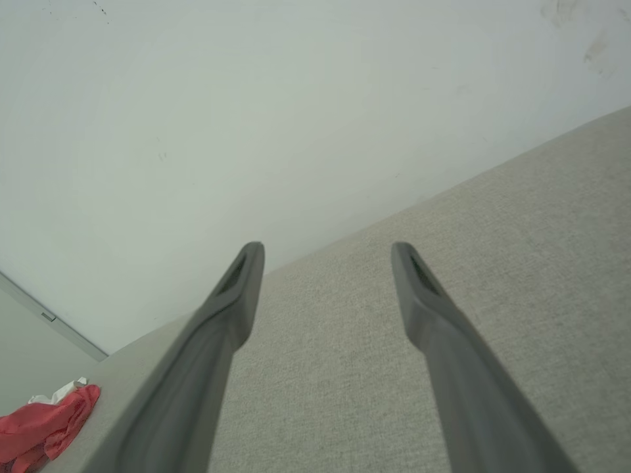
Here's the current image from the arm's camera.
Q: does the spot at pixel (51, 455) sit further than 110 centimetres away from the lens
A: No.
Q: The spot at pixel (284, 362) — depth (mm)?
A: 322
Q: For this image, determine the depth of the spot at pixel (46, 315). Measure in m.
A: 0.937
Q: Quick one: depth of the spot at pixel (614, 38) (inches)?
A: 18.3
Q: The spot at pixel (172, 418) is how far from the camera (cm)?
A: 5.9
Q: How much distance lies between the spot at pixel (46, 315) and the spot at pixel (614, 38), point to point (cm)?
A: 145.3
